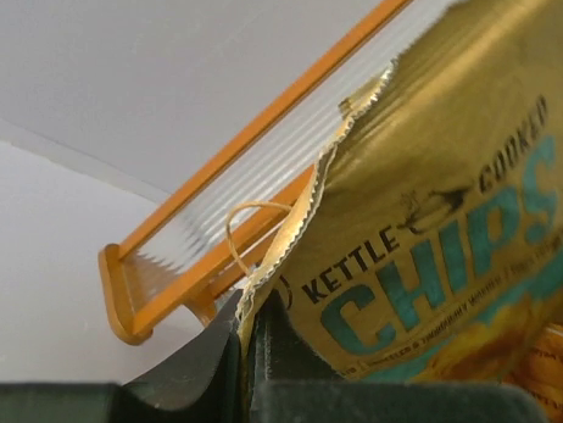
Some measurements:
Query: How distant is the spot at (x=295, y=110) from the spot at (x=109, y=177) in centimeters?
Result: Around 38.9 centimeters
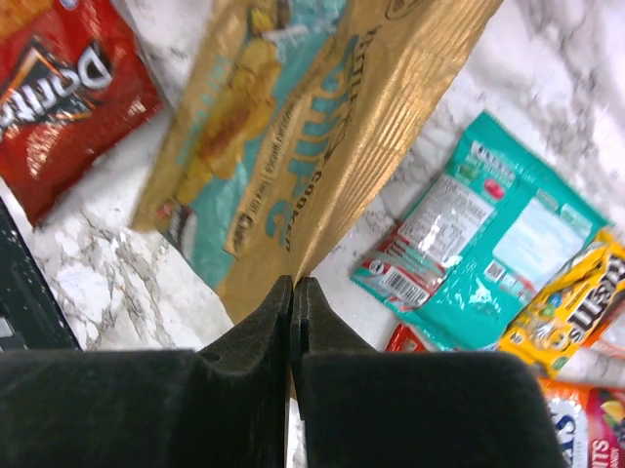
Query: How distant is the spot at (x=145, y=102) from the spot at (x=229, y=162) in centimeters?
Result: Around 8.4 centimeters
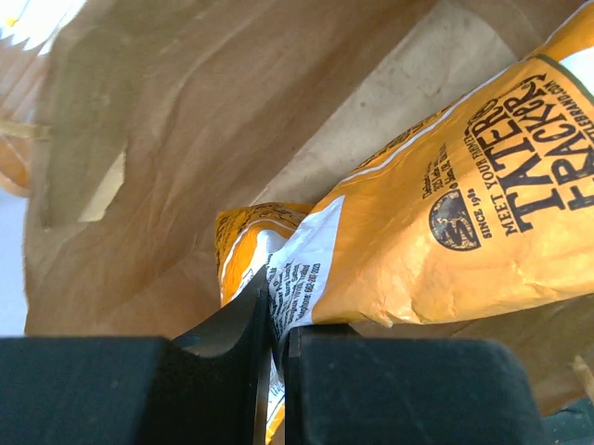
Query: How distant is the spot at (x=146, y=184) from the spot at (x=246, y=130) in centimeters?
Result: Around 9.7 centimeters
